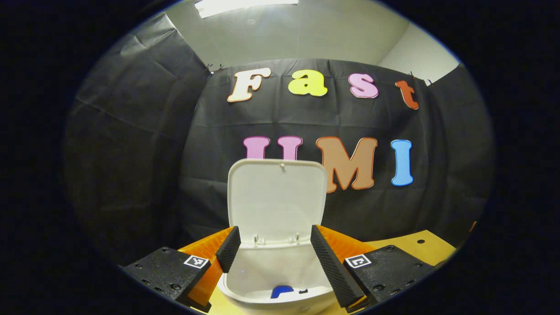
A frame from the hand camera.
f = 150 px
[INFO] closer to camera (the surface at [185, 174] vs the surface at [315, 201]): the surface at [315, 201]
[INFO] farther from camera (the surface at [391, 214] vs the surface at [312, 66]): the surface at [312, 66]
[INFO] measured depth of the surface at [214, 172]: 0.740 m
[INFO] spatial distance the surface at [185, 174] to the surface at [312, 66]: 1.119 m
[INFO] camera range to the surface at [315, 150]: 0.656 m
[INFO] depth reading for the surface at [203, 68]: 0.735 m
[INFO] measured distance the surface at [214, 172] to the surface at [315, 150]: 0.556 m
